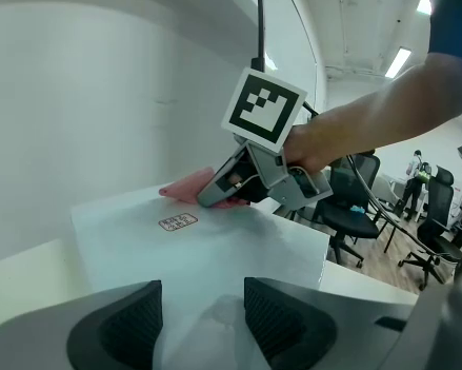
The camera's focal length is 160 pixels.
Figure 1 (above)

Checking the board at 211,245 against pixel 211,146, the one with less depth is the board at 211,245.
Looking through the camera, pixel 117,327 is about 3.6 centimeters away.
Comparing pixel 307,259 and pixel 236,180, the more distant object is pixel 236,180.
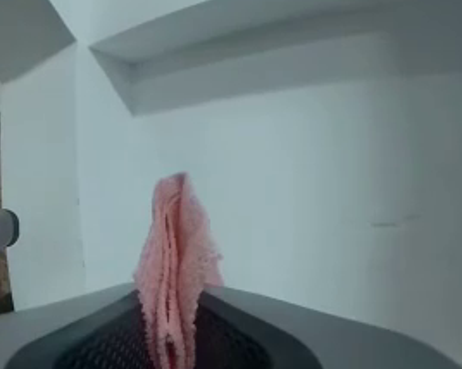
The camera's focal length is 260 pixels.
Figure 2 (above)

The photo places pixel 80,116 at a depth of 47.9 centimeters.
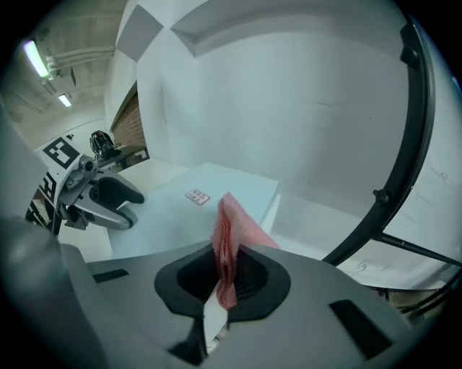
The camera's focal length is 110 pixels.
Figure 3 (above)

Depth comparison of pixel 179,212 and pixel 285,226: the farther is pixel 285,226.
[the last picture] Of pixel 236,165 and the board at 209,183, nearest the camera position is the board at 209,183.
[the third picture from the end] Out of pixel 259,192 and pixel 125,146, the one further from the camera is pixel 125,146.
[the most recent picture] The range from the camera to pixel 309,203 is 41.8 centimeters.
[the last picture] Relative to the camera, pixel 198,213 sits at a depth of 17.7 centimeters.
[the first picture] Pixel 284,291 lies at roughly 6.6 centimeters from the camera.
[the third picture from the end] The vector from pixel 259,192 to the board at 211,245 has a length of 12.2 centimeters.
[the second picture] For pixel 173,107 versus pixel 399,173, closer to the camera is pixel 399,173.
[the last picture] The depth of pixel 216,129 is 49.8 centimeters.
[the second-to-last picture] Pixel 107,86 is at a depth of 54.9 centimeters.
